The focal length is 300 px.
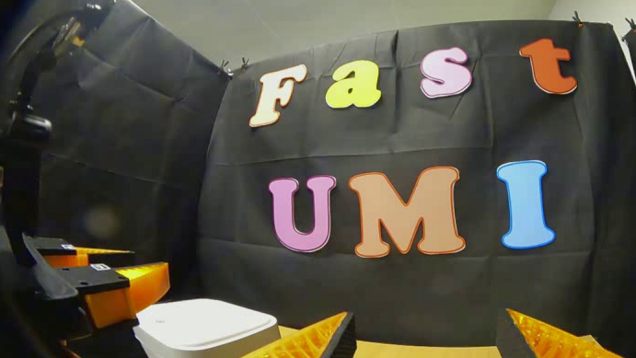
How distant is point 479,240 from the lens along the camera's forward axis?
31.15 inches

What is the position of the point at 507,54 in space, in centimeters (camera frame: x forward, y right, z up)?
(88.0, 64.9, 55.3)

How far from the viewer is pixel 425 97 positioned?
99.2 cm

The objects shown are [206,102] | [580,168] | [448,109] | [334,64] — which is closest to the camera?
[580,168]

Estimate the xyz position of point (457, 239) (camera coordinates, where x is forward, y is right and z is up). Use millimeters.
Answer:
(824, 415, -206)

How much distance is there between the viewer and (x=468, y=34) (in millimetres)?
971

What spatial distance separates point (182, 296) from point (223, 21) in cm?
257.4

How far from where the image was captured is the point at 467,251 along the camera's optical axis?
0.801m

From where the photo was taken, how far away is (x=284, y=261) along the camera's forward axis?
1.104 metres

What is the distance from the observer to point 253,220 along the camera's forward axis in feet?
3.954

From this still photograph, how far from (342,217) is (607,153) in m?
0.923

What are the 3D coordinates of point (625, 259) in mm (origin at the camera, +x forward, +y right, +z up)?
(522, 894, -267)

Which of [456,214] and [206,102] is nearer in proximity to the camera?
[456,214]

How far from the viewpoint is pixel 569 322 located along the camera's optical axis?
0.569 meters

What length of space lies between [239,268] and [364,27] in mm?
2468

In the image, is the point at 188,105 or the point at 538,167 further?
the point at 188,105

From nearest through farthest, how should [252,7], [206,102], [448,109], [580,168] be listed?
[580,168] → [448,109] → [206,102] → [252,7]

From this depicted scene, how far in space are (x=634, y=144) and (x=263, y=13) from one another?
283.8cm

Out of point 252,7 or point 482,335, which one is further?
point 252,7

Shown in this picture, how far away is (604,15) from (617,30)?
0.255 m

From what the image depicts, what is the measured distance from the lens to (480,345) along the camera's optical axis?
0.693 meters

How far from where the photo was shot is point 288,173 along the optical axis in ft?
3.803

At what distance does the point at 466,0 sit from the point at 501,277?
2390 millimetres
